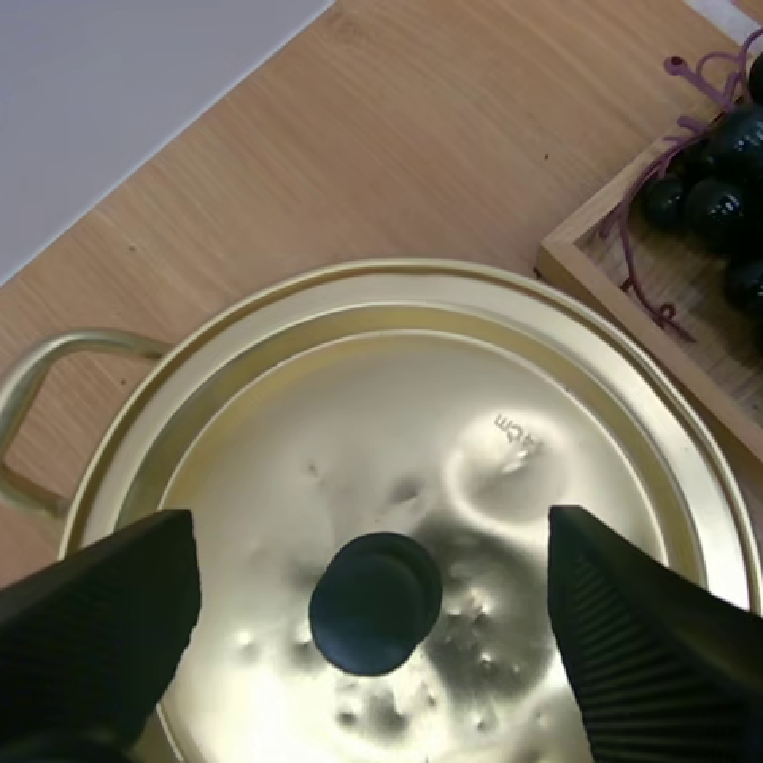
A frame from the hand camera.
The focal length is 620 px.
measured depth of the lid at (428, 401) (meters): 0.160
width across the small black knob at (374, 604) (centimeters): 2.5
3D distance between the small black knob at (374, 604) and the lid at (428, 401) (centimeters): 5.5
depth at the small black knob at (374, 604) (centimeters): 12.3
